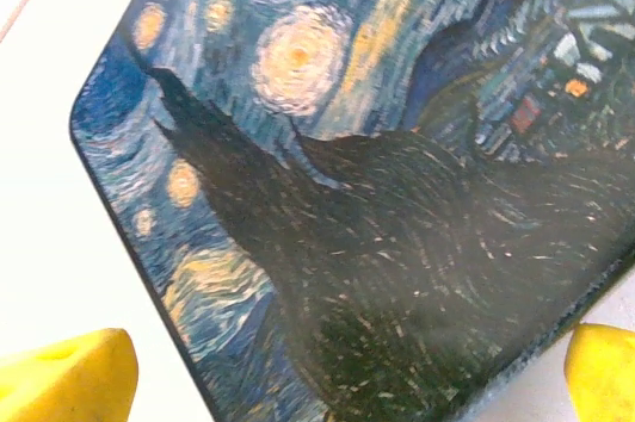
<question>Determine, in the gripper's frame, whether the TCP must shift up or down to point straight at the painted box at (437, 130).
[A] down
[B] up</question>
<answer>[B] up</answer>
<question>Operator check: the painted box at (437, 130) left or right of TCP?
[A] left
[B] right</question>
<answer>[B] right</answer>
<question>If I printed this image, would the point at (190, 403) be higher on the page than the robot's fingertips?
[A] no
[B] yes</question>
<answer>[A] no</answer>
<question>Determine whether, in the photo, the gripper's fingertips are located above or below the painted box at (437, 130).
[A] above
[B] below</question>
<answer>[B] below</answer>
